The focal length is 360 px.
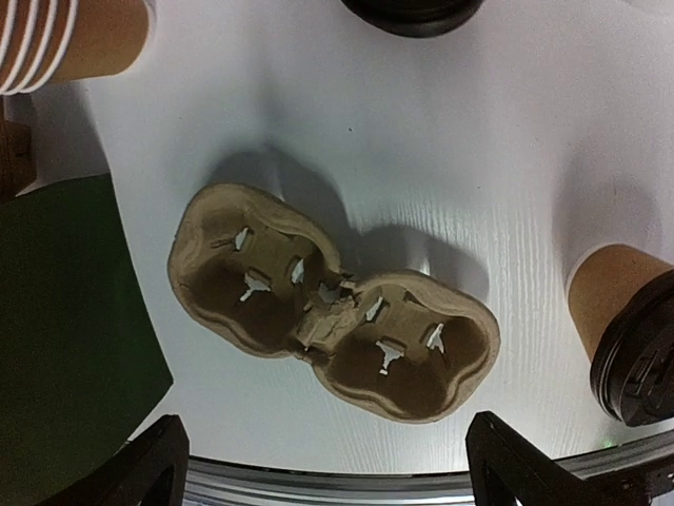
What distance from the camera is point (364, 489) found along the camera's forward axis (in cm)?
31.9

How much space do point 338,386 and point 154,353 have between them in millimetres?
187

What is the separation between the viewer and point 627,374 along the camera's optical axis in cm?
11.6

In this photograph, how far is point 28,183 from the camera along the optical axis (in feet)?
0.895

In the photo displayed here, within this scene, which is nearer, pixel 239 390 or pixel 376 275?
pixel 376 275

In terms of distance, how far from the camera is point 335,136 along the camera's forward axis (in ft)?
0.700

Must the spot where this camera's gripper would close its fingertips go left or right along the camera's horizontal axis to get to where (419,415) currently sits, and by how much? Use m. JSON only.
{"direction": "right", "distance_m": 0.061}

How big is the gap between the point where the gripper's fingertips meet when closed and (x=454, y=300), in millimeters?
120

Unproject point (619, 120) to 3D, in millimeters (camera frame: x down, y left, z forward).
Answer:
(-83, -182, 165)

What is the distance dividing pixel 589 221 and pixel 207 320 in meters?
0.260

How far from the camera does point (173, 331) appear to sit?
301 mm

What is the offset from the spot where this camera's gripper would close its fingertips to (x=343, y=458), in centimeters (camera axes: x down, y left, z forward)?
(14.5, -1.5, 21.9)

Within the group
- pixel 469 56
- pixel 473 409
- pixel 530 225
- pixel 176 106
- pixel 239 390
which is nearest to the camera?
pixel 469 56

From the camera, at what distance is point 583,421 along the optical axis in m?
0.242

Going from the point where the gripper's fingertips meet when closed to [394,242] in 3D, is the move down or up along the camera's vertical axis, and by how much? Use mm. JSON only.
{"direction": "up", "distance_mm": 59}

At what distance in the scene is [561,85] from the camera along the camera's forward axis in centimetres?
17.0

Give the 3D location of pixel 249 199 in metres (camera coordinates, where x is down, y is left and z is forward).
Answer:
(-0.030, 0.044, 0.195)

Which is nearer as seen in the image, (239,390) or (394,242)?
(394,242)

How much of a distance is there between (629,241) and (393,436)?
0.246 m

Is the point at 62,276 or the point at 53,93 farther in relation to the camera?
the point at 53,93

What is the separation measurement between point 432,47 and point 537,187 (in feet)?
0.343

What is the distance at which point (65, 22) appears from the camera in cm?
12.8

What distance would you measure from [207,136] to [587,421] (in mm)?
387

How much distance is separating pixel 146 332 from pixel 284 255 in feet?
0.530

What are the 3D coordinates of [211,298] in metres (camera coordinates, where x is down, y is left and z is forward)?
(0.031, 0.080, 0.236)

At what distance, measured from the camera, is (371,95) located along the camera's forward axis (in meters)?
0.199

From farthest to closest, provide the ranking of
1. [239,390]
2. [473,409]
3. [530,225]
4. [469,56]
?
[239,390]
[473,409]
[530,225]
[469,56]
